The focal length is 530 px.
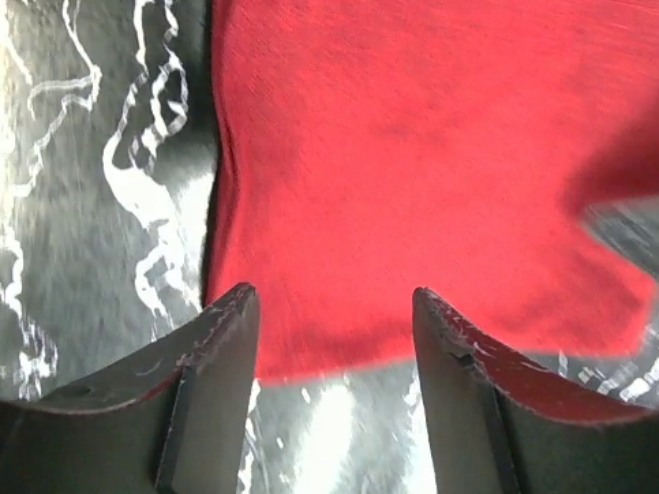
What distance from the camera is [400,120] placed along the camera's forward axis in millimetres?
218

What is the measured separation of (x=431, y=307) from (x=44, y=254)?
0.144m

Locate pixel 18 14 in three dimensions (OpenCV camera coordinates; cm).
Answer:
(-9.4, -7.1, 16.0)

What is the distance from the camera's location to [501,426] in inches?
2.67

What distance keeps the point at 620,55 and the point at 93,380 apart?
0.260 meters

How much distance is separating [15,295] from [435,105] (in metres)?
0.178

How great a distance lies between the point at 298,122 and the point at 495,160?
97 millimetres

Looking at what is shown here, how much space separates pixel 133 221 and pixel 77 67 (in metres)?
0.057

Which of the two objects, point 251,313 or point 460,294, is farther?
point 460,294

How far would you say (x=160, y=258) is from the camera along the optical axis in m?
0.209

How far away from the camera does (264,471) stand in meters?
0.278

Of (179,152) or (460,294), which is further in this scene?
(460,294)

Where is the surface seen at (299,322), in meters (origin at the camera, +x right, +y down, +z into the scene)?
(-0.013, 0.034, 0.242)

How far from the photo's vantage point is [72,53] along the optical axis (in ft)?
0.556

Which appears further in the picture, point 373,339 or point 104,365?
point 373,339

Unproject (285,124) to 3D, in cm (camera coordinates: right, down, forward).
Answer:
(-1.7, -4.7, 20.3)

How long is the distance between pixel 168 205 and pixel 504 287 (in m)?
0.174

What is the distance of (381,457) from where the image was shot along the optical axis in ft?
1.002

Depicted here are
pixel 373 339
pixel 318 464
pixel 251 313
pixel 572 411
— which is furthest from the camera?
pixel 318 464

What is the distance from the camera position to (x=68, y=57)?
17.0 cm

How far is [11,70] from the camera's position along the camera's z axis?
166 millimetres

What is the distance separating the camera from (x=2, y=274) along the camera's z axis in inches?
7.55

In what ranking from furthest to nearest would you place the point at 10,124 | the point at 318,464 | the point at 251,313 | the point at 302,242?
the point at 318,464 → the point at 302,242 → the point at 10,124 → the point at 251,313
